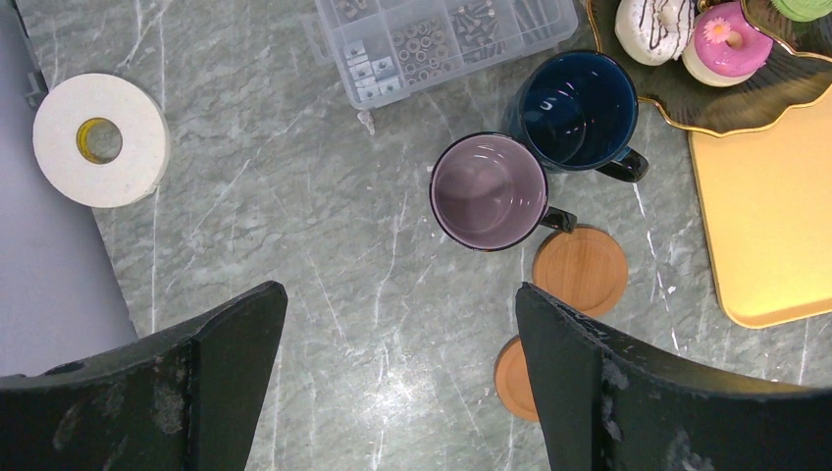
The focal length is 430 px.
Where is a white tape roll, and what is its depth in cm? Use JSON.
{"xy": [96, 98], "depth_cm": 38.2}
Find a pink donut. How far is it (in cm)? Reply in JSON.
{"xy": [732, 63], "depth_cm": 35.6}
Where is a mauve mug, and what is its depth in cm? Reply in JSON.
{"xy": [490, 185], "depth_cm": 39.7}
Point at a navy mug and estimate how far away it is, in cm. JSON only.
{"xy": [570, 118], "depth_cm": 39.0}
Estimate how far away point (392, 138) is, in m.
0.396
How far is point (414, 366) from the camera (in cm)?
41.4
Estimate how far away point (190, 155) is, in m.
0.396
